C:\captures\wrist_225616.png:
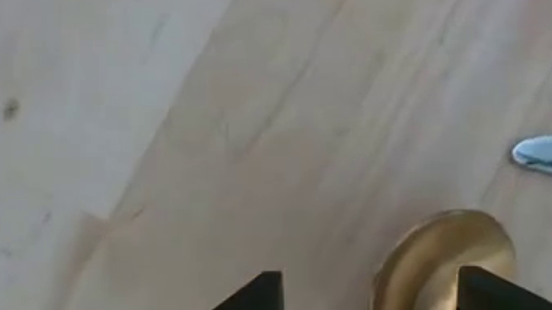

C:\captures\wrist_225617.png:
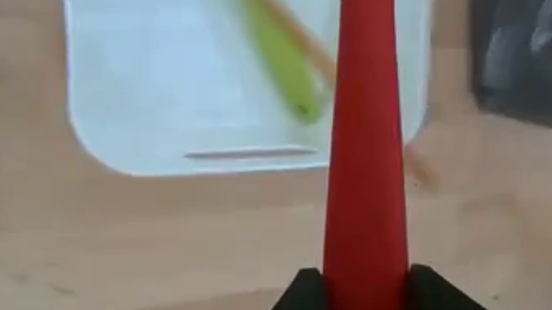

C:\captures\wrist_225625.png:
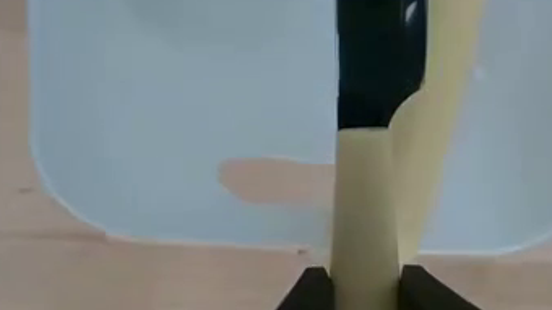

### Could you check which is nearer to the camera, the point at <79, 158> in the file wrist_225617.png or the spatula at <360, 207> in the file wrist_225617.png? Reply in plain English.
Comparing the point at <79, 158> in the file wrist_225617.png with the spatula at <360, 207> in the file wrist_225617.png, the nearer to the camera is the spatula at <360, 207> in the file wrist_225617.png.

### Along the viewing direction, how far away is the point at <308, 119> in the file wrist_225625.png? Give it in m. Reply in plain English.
The point at <308, 119> in the file wrist_225625.png is at a depth of 0.216 m.

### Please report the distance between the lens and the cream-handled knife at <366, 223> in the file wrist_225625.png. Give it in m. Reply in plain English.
The camera is separated from the cream-handled knife at <366, 223> in the file wrist_225625.png by 0.098 m.

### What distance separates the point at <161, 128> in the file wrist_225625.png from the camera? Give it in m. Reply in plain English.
Relative to the camera, the point at <161, 128> in the file wrist_225625.png sits at a depth of 0.212 m.

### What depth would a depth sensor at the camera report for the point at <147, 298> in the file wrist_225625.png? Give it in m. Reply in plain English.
From the lens, the point at <147, 298> in the file wrist_225625.png is about 0.292 m away.

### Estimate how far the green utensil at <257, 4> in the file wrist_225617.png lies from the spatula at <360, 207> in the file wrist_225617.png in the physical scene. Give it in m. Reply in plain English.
The distance separating the spatula at <360, 207> in the file wrist_225617.png and the green utensil at <257, 4> in the file wrist_225617.png is roughly 0.193 m.

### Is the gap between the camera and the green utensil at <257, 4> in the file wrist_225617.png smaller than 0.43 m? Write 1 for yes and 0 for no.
1

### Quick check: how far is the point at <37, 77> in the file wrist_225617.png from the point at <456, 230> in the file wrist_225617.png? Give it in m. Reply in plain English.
The distance of the point at <37, 77> in the file wrist_225617.png from the point at <456, 230> in the file wrist_225617.png is about 0.263 m.

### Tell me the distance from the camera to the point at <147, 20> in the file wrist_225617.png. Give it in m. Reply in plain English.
From where the picture was taken, the point at <147, 20> in the file wrist_225617.png is about 0.253 m away.

